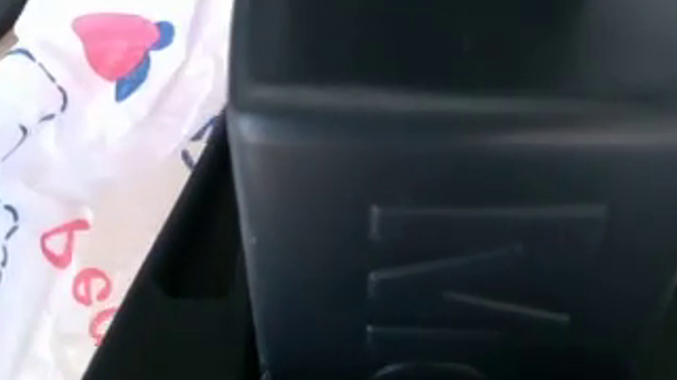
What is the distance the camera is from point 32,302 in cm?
15.5

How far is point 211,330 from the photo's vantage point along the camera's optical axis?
0.249ft

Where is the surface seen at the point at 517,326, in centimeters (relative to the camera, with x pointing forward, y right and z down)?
(6.3, 1.6, 1.2)

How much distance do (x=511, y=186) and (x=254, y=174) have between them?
0.063 feet

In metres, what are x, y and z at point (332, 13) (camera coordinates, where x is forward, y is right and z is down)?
(0.053, 0.000, -0.014)

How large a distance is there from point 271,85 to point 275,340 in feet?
0.091

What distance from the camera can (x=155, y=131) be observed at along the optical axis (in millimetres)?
172

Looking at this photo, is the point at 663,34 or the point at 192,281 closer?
the point at 663,34

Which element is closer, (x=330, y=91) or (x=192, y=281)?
(x=330, y=91)

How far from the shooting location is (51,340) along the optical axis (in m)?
0.154

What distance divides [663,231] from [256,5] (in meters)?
0.037

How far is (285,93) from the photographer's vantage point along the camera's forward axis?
0.048 m

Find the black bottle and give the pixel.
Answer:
[475, 205]

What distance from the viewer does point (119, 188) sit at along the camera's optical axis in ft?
0.554

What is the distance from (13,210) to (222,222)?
0.092 m

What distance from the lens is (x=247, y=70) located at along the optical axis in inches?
1.96

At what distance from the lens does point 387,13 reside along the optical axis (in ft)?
0.174
